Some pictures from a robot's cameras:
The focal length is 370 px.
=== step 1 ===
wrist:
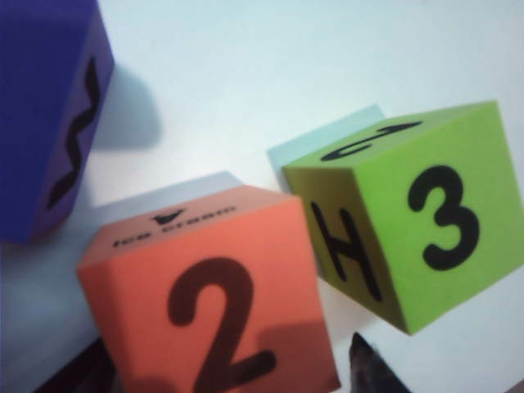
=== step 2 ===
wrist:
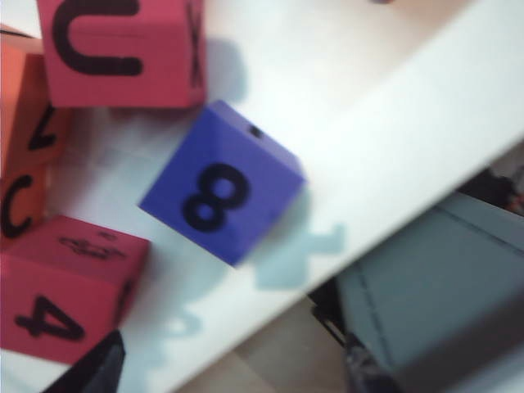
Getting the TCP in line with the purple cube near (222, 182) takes 1.0 cm to the left and 1.3 cm up.
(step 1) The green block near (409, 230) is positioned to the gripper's right.
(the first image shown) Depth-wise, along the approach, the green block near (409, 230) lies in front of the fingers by 1.6 cm.
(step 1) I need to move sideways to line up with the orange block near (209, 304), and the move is 0.4 cm to the left.
